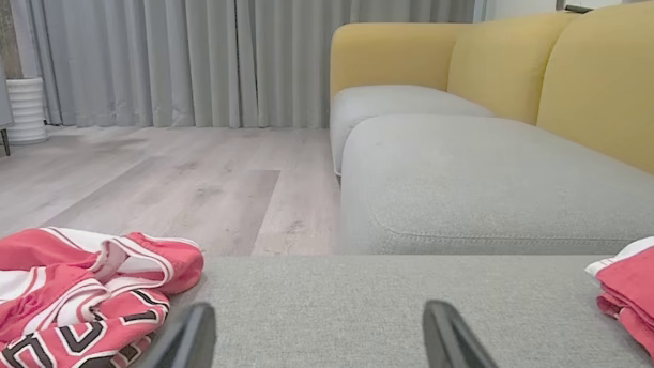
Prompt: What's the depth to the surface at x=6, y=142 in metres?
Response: 2.80 meters or so.

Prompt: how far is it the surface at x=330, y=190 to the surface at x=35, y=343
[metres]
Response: Just about 1.90 meters.

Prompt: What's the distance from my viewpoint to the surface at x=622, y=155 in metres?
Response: Close to 1.19 meters.

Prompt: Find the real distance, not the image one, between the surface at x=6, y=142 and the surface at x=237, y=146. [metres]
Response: They're about 1.22 meters apart.

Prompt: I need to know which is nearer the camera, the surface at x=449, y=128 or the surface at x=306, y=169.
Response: I'd say the surface at x=449, y=128.

